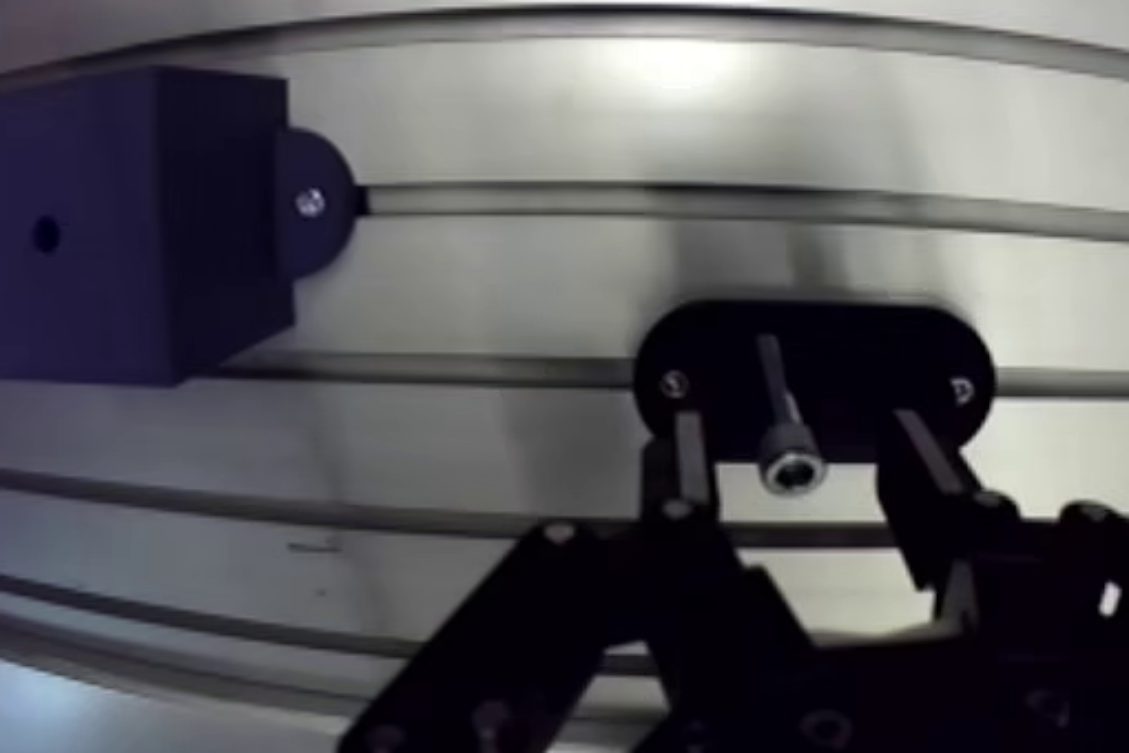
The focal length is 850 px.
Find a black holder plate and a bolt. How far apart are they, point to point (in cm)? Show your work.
Black holder plate: pixel (877, 357), depth ~ 22.8 cm
Bolt: pixel (311, 200), depth ~ 22.3 cm
Gap in the image plane ~ 16.4 cm
Depth gap = 22.8 - 22.3 = 0.5 cm
Straight-line distance = sqrt(gap in the image plane**2 + depth gap**2) = sqrt(16.4**2 + 0.5**2) = 16.4 cm
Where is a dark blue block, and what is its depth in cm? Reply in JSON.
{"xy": [125, 286], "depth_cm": 16.9}
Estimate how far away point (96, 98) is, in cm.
15.9
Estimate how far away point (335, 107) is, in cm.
22.6
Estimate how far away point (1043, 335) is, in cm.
23.6
